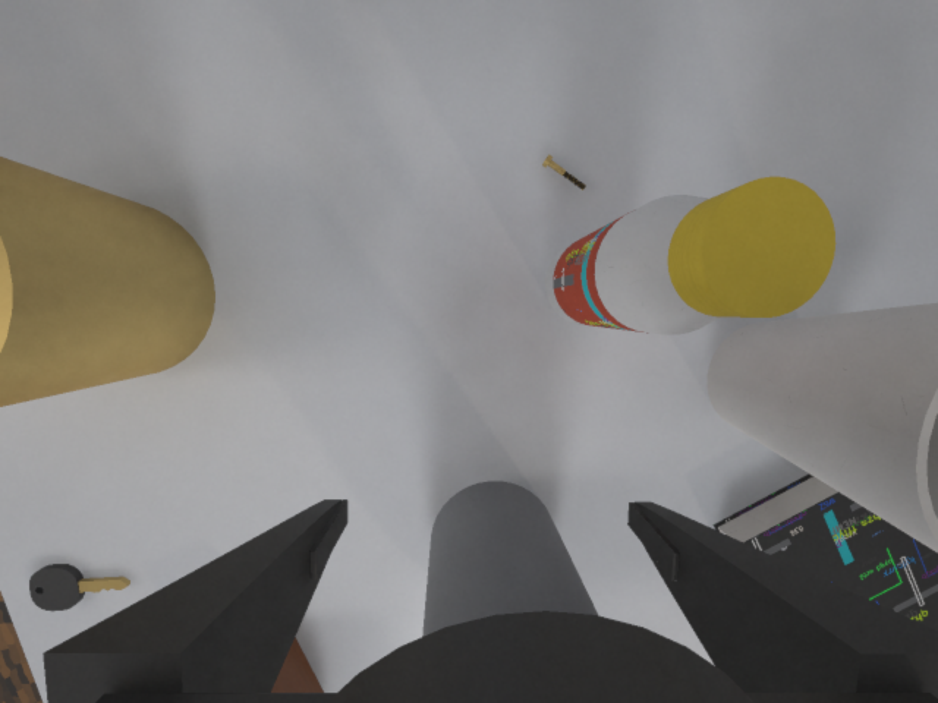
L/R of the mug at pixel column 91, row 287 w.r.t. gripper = left
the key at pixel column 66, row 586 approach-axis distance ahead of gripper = 6.0 cm
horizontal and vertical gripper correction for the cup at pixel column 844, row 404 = right 11.5 cm and up 3.8 cm
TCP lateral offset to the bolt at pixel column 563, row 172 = right 4.0 cm
